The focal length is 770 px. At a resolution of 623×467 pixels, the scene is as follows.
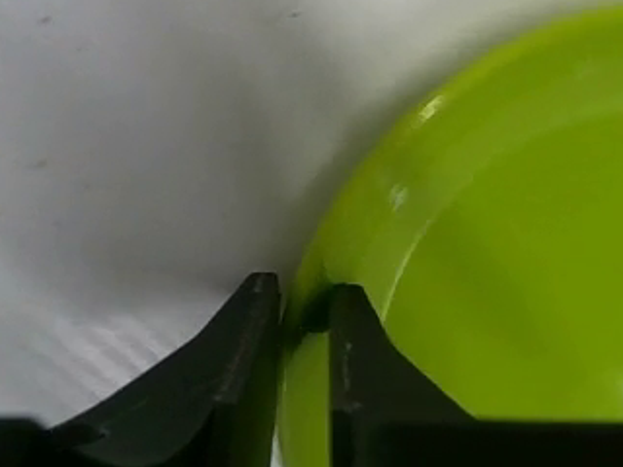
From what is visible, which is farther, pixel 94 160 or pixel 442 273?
pixel 442 273

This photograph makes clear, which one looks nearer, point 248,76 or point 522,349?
point 248,76

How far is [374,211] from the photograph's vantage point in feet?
0.486

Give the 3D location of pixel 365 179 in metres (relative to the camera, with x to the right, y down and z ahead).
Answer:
(0.010, -0.010, 0.145)

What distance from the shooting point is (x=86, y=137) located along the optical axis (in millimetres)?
131

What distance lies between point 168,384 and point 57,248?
5.5cm

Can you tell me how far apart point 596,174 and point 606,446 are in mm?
134

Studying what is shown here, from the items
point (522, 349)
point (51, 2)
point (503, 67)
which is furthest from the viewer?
point (522, 349)

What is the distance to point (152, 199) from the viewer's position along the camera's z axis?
138 mm

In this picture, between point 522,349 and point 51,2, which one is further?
point 522,349

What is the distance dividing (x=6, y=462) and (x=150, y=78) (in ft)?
0.326

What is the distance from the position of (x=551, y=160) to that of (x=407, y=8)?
0.146ft

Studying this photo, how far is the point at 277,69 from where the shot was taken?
0.441 ft

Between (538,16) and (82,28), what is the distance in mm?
83

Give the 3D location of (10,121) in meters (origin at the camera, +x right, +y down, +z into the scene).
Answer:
(-0.050, -0.019, 0.127)

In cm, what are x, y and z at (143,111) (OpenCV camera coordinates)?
(-2.9, -2.1, 13.2)

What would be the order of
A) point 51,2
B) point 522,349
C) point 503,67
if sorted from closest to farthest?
point 51,2 < point 503,67 < point 522,349

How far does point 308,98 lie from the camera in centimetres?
13.8

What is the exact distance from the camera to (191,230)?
0.143m

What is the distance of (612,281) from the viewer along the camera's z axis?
0.558 ft

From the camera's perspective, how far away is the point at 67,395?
0.492ft

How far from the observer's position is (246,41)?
13.1 cm

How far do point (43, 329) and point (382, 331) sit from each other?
2.65 inches
